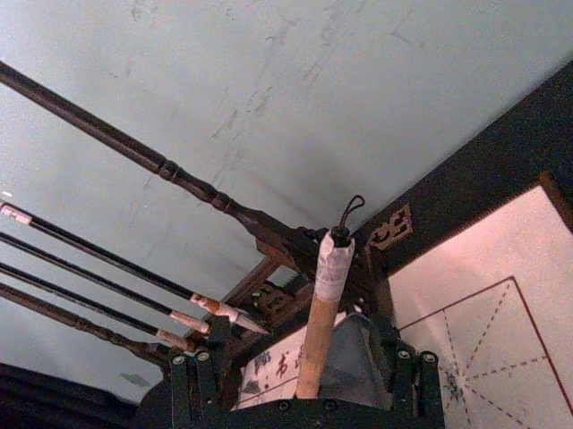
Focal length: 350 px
Going by depth from the camera, is point (x=174, y=330) the nearer one relative to point (x=227, y=100)?

No.

Looking at this photo, what's the depth of point (x=64, y=409) in millimeters?

851 mm.

What distance is point (x=184, y=128) from the camera at in millimeters?

342 mm.

